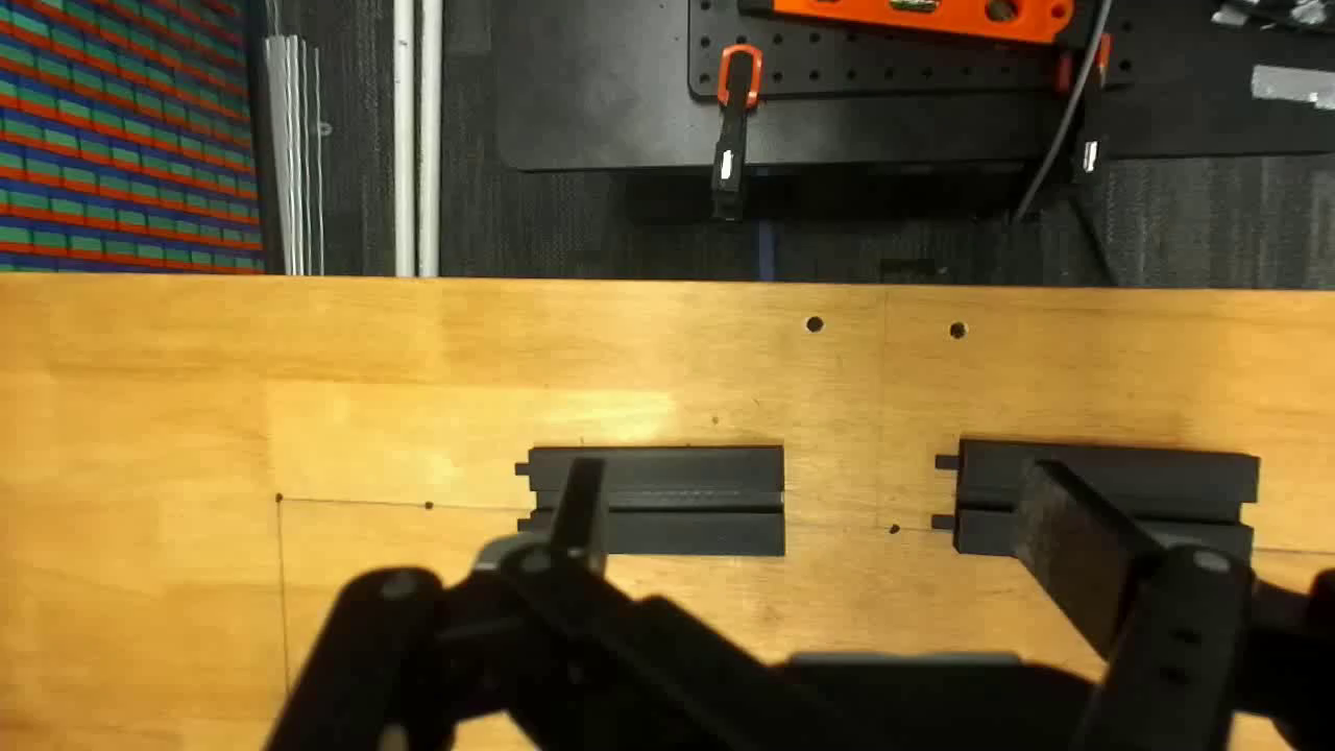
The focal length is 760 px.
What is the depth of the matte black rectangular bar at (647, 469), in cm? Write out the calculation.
True size ≈ 16.5 cm
Edges: (516, 470), (782, 469)
Apparent size = √((782 − 516)² + (470 − 469)²) = 266 px
Depth = focal length × true size / apparent size = 760 × 16.5 / 266 = 47.1 cm
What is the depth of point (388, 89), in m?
1.470
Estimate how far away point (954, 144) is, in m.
0.546
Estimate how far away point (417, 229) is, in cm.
145.8
